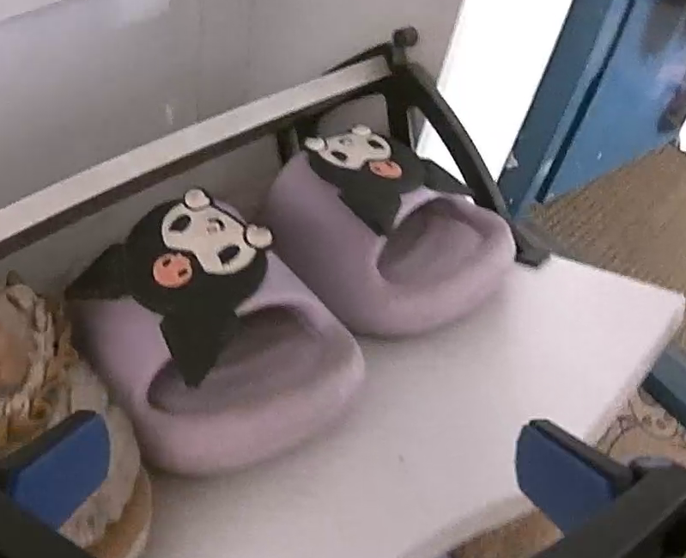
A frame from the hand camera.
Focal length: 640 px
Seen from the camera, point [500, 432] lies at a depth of 231 millimeters.
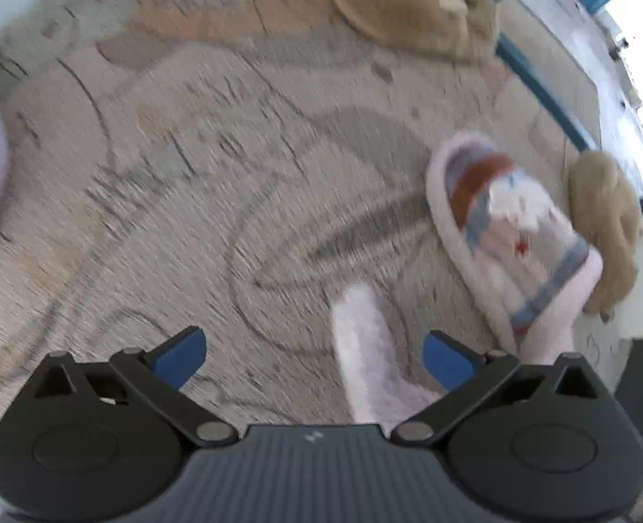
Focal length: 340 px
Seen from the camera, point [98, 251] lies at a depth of 188 millimeters.
